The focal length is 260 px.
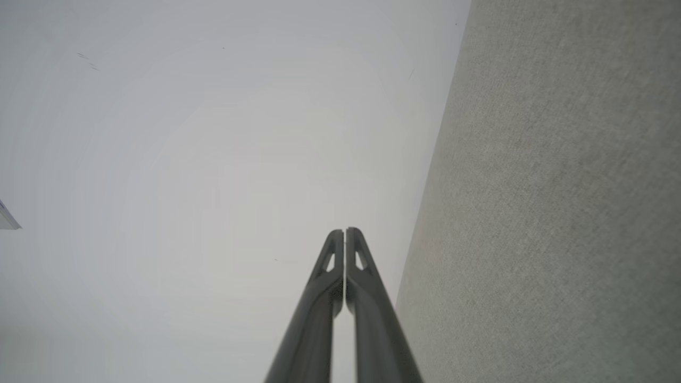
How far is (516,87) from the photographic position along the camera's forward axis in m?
0.20

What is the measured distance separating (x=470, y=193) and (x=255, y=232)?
0.51 meters

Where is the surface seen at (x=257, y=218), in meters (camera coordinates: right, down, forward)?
(-0.190, 0.064, 0.618)

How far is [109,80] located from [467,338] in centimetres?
67.2

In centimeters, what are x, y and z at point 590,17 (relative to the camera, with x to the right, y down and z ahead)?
(13.9, -9.6, 13.7)

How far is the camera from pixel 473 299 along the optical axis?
244 millimetres

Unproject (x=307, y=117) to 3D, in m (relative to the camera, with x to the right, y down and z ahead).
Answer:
(-0.063, -0.150, 0.535)

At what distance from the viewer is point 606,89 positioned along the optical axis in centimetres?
12.8

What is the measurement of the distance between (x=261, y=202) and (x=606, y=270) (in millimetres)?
567

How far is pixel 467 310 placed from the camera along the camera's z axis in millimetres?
255

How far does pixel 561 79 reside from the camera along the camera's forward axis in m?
0.16

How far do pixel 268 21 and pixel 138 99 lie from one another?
0.920 feet

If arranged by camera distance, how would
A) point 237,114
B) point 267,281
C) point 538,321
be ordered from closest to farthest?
point 538,321, point 237,114, point 267,281

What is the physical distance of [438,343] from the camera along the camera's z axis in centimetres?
32.0

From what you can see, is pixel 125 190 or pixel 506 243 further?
pixel 125 190

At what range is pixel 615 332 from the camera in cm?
12.2

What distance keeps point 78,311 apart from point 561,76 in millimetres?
1068

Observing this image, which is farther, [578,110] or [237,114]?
[237,114]

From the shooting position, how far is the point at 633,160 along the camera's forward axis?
11.5 centimetres

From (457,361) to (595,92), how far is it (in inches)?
10.64

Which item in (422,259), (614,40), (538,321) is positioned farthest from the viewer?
(422,259)

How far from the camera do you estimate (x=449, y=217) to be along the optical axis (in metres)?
0.31
